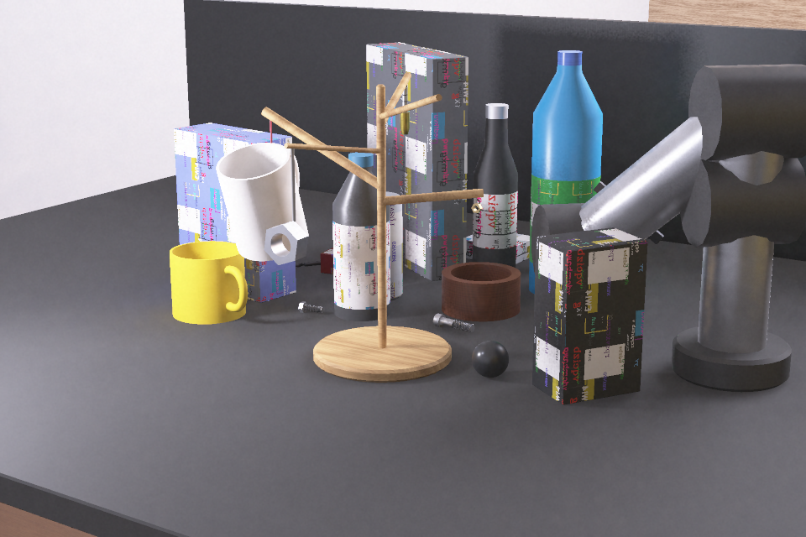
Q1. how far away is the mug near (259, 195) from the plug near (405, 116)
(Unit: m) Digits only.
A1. 0.2

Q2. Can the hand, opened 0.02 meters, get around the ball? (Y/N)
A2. N

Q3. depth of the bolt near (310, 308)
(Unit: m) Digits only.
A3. 1.6

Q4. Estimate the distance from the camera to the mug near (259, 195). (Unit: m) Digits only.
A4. 1.4

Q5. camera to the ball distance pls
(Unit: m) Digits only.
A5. 1.4

